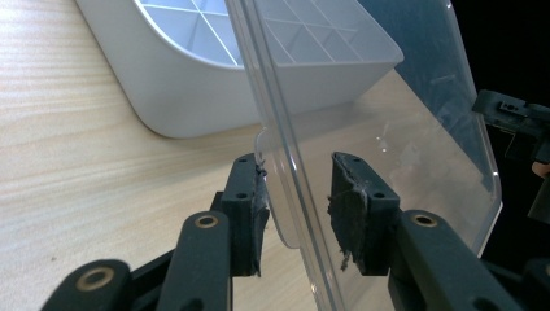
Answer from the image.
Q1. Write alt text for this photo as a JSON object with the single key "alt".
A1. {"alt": "Black gripper fingers on either side of the edge of a clear plastic panel, with a pale compartmented box on a light wood-grain surface behind."}

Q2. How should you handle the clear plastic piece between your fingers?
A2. Grip its edge gently, without bending it.

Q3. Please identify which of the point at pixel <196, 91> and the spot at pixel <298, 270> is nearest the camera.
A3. the point at pixel <196, 91>

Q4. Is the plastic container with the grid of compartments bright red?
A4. No, the container with the compartments is white or pale grey.

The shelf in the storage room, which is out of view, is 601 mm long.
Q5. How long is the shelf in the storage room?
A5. The shelf in the storage room is 601 mm long.

